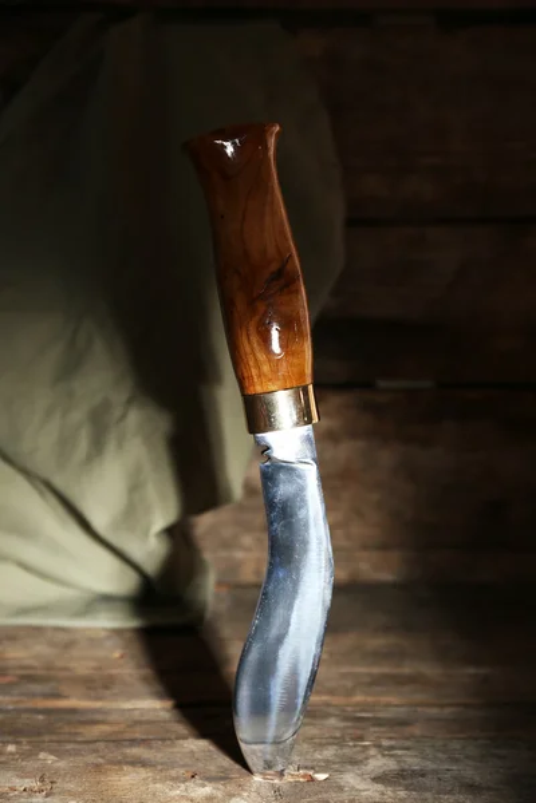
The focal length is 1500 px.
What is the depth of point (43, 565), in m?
0.797
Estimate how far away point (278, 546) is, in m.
0.631
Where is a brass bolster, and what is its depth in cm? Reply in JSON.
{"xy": [280, 410], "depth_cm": 61.8}
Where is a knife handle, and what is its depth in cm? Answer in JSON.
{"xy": [259, 273], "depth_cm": 61.3}
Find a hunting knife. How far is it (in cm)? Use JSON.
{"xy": [278, 434], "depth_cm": 62.1}
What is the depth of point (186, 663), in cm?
75.4
